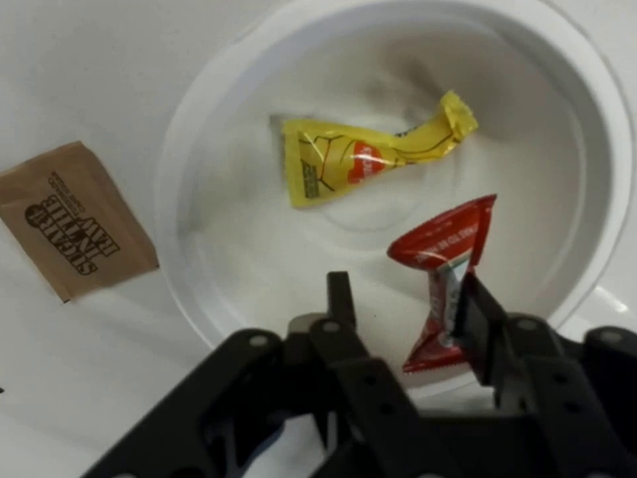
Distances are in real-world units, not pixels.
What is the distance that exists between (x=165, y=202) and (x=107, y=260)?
8.2 centimetres

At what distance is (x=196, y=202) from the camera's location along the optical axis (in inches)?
6.24

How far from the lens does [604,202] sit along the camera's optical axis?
0.159 m

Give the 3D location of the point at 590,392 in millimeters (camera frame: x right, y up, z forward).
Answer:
(52, -29, 94)

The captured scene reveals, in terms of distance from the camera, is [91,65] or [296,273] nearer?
[91,65]

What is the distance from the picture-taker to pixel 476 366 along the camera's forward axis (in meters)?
0.145

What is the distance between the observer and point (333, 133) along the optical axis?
18.0cm

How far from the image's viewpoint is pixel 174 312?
231 mm

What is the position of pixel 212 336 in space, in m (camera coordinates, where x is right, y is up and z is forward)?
(-0.037, -0.034, 0.170)

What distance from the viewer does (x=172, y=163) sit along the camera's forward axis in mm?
142

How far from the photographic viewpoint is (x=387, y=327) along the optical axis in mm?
219

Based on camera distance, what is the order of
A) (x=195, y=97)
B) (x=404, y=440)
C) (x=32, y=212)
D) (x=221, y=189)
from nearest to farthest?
(x=404, y=440), (x=195, y=97), (x=221, y=189), (x=32, y=212)

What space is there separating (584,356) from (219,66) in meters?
0.118

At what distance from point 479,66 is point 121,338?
0.650ft

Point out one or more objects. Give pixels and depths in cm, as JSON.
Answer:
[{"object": "brown sugar packet", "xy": [74, 225], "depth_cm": 20.3}, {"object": "white bowl", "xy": [614, 133], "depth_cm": 14.5}, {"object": "red-orange sachet", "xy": [442, 245], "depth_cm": 15.2}, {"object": "yellow sachet", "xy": [346, 160], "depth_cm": 18.2}]

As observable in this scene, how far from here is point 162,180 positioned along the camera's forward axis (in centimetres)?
14.3

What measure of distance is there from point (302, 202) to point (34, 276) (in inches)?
4.95
